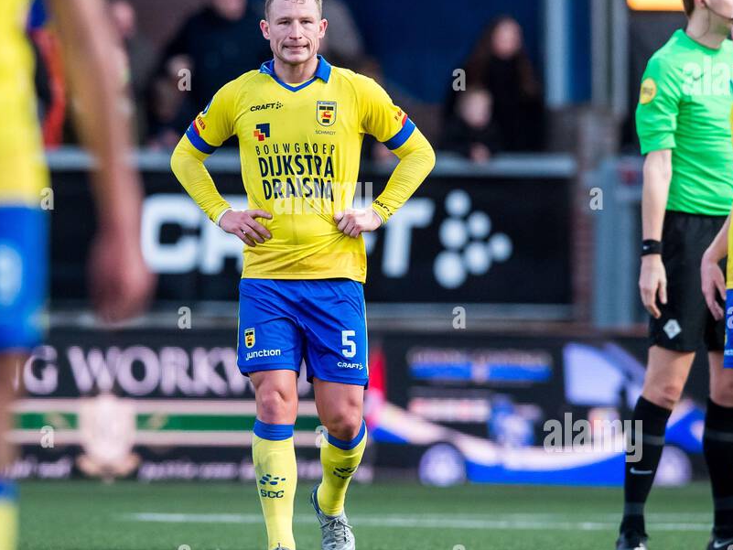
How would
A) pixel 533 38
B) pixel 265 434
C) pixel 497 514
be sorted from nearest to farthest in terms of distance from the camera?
pixel 265 434, pixel 497 514, pixel 533 38

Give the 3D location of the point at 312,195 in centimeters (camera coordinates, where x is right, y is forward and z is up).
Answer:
(-21, 718, 30)

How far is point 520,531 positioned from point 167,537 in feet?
5.87

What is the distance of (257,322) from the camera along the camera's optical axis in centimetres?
708

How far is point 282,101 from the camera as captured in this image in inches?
284

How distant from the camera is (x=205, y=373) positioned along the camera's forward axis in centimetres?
1260

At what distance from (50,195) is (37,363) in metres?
1.49

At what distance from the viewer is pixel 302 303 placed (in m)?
7.14

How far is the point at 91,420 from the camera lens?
41.1 feet

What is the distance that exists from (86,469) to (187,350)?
103 cm

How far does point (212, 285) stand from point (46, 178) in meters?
1.43

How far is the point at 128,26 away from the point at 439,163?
250 cm

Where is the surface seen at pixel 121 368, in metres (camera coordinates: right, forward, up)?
(-1.64, 12.56, -0.62)

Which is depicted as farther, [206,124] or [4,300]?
[206,124]

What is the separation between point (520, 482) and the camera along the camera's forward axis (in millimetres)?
12757

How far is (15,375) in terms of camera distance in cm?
387

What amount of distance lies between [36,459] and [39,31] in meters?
3.00

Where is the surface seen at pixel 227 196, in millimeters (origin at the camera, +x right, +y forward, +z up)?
(-999, 13496, 565)

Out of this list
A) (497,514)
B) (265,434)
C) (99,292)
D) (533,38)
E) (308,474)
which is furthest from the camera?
(533,38)

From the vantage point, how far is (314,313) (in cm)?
716

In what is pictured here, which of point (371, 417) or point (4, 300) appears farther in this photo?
point (371, 417)

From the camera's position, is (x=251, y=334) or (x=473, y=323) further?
(x=473, y=323)

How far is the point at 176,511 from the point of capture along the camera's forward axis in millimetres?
10495
